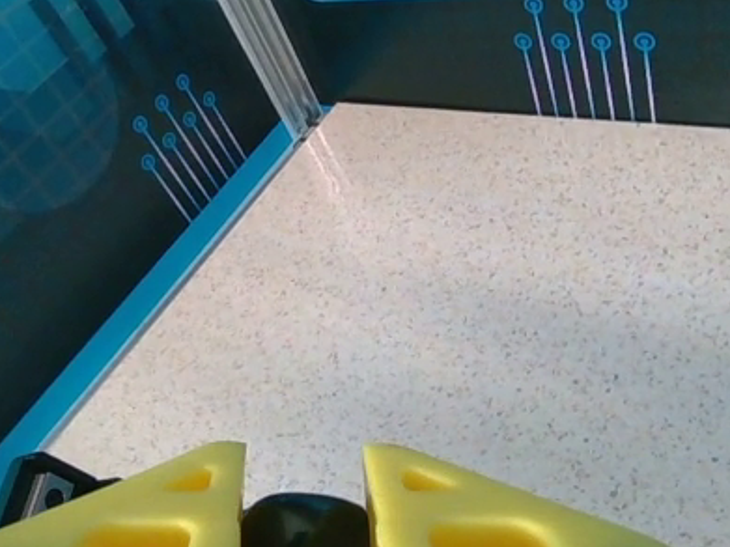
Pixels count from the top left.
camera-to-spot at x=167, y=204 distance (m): 0.821
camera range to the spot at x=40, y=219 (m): 0.701
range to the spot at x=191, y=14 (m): 0.790
